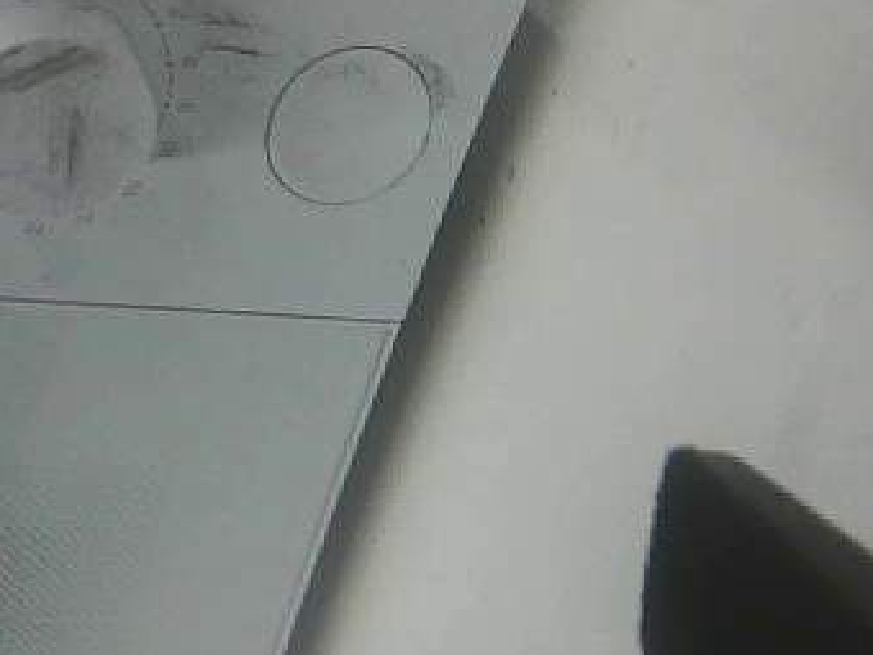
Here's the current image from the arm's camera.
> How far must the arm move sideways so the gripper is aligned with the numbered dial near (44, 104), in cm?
Left: 3.8 cm.
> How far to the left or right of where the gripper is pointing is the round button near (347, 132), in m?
Right: 0.016 m.
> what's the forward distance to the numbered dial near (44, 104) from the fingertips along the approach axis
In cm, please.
Approx. 10.8 cm.
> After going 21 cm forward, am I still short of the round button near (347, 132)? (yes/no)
No.
